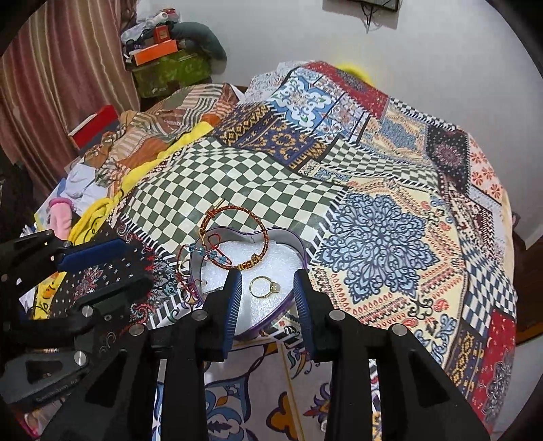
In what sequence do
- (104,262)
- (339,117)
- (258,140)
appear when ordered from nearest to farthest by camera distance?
(104,262)
(258,140)
(339,117)

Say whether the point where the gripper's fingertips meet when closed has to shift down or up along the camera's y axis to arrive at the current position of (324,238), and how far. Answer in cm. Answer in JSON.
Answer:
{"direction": "up", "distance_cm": 2.2}

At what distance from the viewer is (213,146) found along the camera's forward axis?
0.317 m

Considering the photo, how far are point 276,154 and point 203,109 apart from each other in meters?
0.644

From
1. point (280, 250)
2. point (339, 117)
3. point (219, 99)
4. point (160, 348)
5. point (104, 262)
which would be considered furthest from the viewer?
point (219, 99)

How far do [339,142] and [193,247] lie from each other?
32.1cm

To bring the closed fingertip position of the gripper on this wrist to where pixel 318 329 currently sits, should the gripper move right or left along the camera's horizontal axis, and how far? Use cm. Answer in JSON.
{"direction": "right", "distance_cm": 2.0}

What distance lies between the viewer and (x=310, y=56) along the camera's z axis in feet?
3.076

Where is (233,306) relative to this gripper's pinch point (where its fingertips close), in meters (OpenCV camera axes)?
(-0.015, 0.001, -0.040)

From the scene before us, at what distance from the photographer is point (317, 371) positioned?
11.7 cm

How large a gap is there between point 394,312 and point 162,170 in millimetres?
342

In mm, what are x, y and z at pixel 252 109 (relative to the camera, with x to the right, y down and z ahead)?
(-23, -218, 357)

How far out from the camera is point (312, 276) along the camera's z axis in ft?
0.611

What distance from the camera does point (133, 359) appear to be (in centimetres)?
4.9

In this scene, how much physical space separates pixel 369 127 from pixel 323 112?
12.4 centimetres

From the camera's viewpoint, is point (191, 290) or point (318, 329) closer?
point (318, 329)

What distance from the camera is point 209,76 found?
4.379ft

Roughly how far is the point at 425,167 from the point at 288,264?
316 mm

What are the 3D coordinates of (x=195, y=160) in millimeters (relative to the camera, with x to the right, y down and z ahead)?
(-95, -88, 270)

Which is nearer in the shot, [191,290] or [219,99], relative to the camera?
[191,290]

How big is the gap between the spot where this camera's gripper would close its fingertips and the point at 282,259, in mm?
49

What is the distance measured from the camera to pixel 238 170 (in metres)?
0.258

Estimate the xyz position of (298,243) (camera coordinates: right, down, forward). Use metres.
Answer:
(0.029, 0.016, 0.173)

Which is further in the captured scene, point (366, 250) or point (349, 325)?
point (366, 250)

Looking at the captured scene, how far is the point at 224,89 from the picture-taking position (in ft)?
2.452

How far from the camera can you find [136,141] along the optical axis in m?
0.596

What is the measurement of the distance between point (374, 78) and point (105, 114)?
4.783ft
